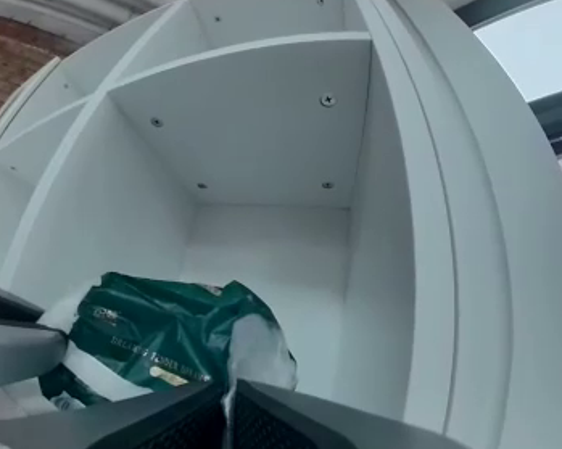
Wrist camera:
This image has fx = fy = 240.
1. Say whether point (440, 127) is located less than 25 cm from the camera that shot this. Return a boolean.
True
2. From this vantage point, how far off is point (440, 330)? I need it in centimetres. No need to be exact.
7 cm.
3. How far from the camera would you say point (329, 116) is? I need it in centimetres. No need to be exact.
23 cm.
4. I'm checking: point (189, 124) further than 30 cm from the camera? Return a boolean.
False
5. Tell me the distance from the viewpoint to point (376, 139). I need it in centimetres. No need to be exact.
18 cm.
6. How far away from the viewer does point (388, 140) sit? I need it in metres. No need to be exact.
0.14 m.
